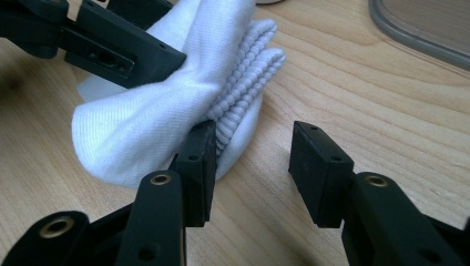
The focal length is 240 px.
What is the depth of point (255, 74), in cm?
9.7
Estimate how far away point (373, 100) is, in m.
0.122
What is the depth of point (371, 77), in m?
0.129
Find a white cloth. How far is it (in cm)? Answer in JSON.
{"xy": [132, 124], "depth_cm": 8.6}
